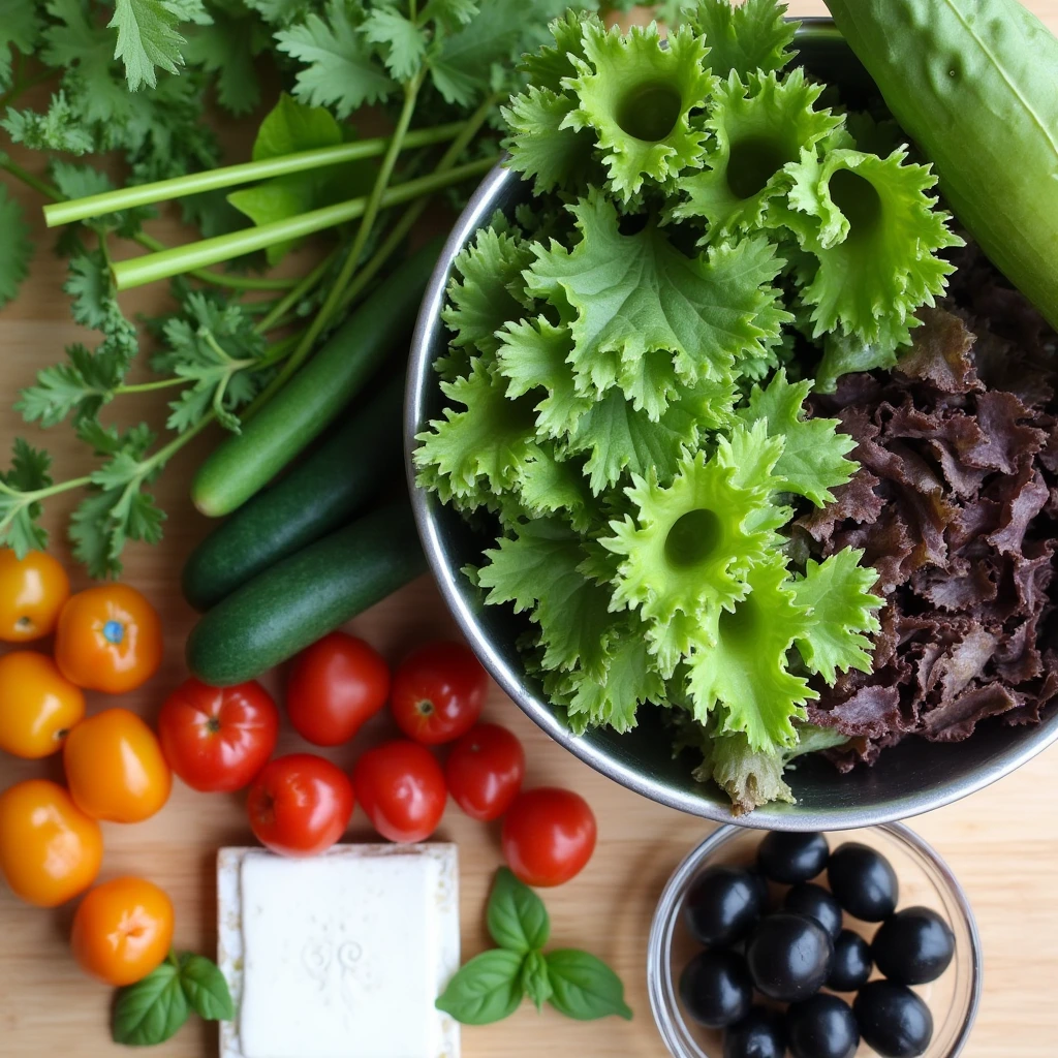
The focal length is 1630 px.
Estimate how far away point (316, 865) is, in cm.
49.2
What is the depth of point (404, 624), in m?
0.50
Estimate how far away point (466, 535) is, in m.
0.42
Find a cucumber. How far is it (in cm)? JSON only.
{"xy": [314, 393], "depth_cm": 46.4}
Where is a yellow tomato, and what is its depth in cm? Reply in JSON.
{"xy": [123, 930], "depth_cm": 47.3}
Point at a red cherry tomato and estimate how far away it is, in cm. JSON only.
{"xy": [218, 734], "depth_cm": 47.9}
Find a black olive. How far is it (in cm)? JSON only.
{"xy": [789, 957], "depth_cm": 46.2}
